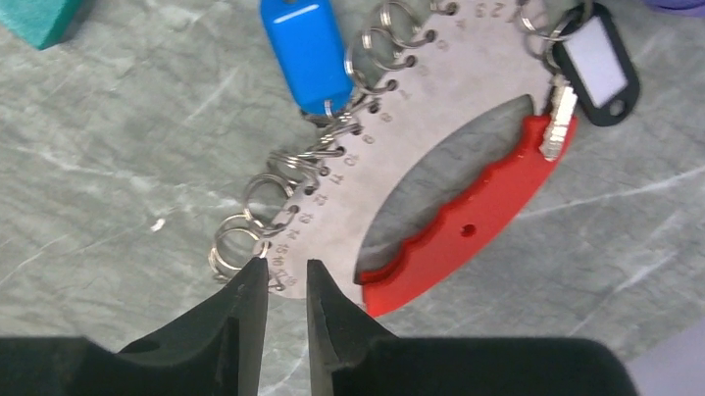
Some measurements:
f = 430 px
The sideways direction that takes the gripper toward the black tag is right.
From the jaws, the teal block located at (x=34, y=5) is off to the left as seen in the photo.
